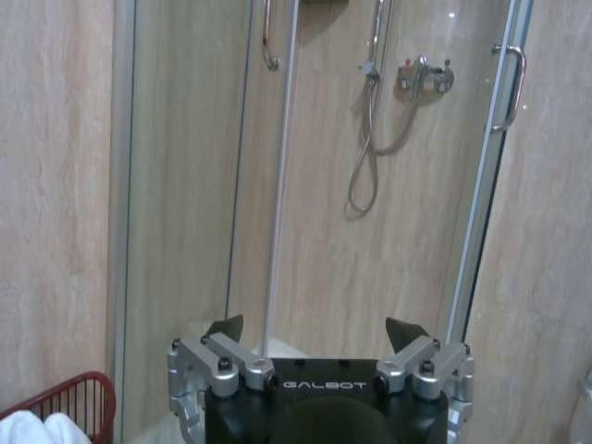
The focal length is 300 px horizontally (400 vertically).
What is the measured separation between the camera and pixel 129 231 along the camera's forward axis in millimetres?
786

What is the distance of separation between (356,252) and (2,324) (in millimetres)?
1145

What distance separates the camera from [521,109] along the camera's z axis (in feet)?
3.431

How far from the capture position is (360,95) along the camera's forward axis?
1311 mm

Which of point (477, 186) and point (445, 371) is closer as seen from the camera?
point (445, 371)

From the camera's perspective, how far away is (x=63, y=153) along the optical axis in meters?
0.658

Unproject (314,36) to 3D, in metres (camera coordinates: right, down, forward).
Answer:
(0.067, -0.656, 1.385)

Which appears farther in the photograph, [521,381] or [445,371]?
[521,381]

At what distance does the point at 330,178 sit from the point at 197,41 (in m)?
0.714

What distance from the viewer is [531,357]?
1.097 m

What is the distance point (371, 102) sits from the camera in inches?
50.77

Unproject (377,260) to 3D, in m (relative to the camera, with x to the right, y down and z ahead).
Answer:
(0.341, 0.114, 1.323)

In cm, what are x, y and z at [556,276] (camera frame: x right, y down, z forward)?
(89.6, 13.2, 104.9)

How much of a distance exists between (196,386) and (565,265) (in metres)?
1.310

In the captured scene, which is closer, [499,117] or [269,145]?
[499,117]

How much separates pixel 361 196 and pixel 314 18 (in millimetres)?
655

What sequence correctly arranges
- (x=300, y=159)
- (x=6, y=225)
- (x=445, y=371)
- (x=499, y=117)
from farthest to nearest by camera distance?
(x=300, y=159)
(x=499, y=117)
(x=6, y=225)
(x=445, y=371)

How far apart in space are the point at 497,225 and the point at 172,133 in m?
1.142

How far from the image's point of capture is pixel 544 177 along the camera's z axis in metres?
1.045

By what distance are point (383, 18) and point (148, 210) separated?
1065 mm

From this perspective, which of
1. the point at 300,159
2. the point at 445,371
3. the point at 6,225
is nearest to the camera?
the point at 445,371

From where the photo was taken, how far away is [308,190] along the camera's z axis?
1446 millimetres

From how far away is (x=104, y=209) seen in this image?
2.457 feet
